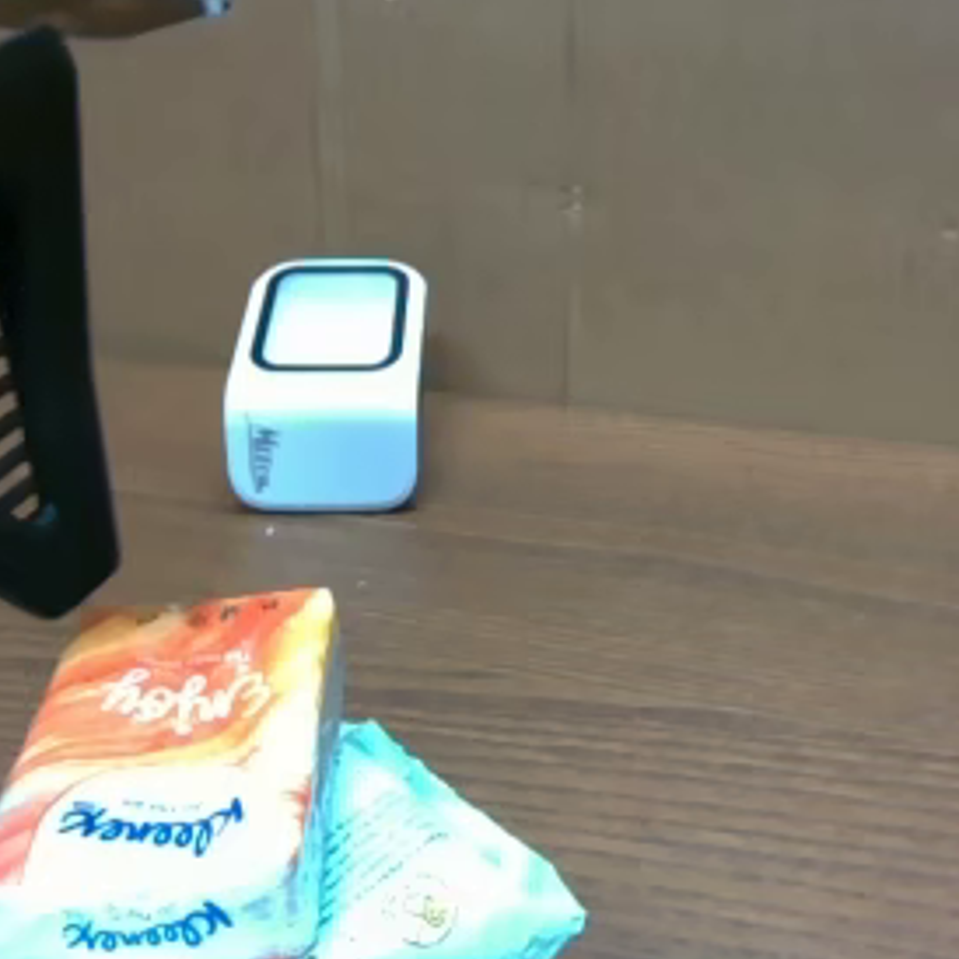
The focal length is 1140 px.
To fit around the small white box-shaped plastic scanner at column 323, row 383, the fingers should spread 9 cm.
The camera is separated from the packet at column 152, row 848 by 17 cm.
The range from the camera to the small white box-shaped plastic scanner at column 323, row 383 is 52 cm.
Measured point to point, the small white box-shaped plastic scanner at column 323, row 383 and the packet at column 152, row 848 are 36 cm apart.
